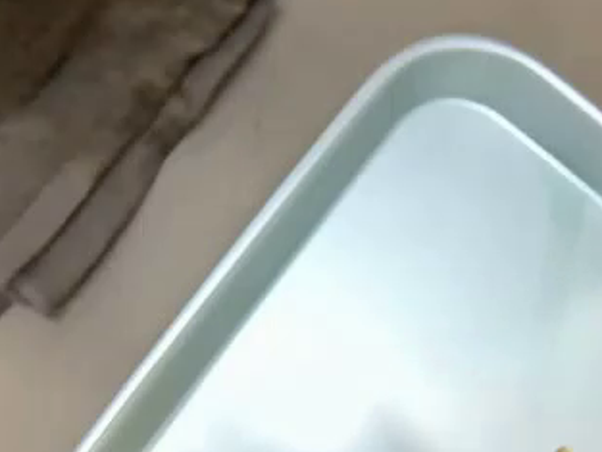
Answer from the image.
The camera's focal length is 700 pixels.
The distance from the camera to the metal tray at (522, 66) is 26 cm.
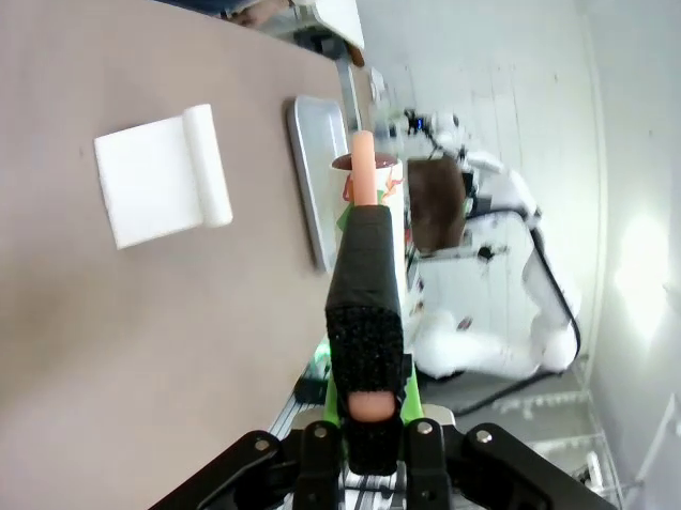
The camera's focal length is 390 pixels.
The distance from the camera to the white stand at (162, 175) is 32 cm.
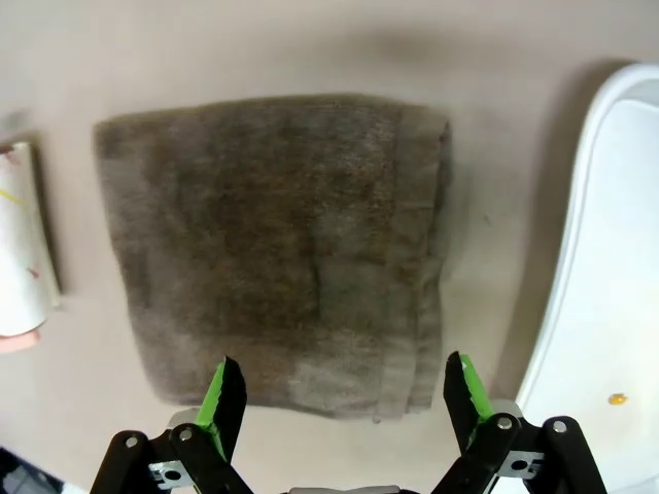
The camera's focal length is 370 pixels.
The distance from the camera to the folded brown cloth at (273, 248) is 17 cm.
